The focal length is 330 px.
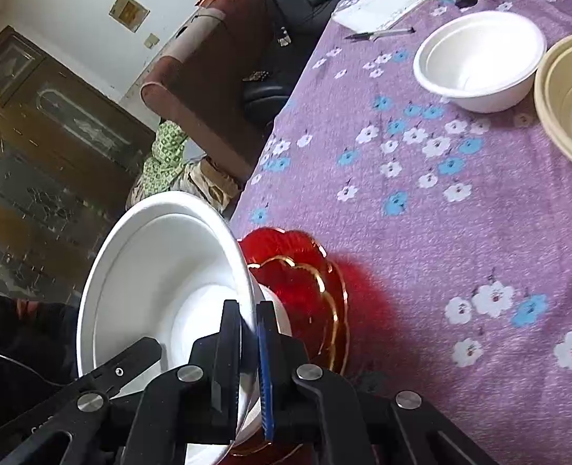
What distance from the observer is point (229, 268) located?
172 mm

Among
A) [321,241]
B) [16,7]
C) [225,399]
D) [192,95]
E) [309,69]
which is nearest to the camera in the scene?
[225,399]

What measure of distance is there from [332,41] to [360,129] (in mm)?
274

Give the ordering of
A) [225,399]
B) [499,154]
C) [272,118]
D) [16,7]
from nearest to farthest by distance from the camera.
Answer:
[225,399]
[499,154]
[272,118]
[16,7]

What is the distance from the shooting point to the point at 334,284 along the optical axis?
0.204m

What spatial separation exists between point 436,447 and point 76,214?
3.196m

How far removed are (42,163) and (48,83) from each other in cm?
84.7

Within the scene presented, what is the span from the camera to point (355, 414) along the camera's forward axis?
0.065 m

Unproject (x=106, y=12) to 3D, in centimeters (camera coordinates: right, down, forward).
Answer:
(-135.3, -174.9, 183.0)

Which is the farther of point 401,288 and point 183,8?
point 183,8

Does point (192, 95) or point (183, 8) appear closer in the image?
point (192, 95)

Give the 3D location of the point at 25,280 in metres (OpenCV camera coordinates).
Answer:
(-2.273, 0.450, 2.172)

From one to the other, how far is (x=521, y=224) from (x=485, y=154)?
0.069m

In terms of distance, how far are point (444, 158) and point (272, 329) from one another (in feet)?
0.714

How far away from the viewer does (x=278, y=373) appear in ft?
0.267

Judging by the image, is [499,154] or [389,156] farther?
[389,156]

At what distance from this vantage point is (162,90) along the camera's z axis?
1149 mm

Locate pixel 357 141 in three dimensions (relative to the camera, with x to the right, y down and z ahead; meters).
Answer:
(0.076, -0.094, 0.327)

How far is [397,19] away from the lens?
0.397 m

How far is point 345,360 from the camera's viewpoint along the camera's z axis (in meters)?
0.159

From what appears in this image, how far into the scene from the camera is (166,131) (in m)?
1.859

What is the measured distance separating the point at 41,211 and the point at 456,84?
311.6 cm

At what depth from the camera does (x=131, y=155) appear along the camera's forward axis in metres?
2.984
